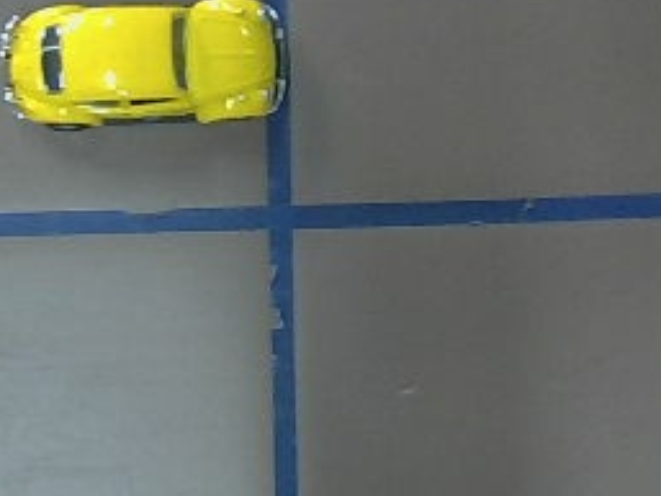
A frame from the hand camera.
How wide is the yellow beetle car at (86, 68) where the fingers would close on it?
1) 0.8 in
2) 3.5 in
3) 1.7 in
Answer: 3
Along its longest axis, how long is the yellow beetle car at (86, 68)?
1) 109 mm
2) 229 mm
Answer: 1
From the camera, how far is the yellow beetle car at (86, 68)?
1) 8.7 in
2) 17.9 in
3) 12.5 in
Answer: 2
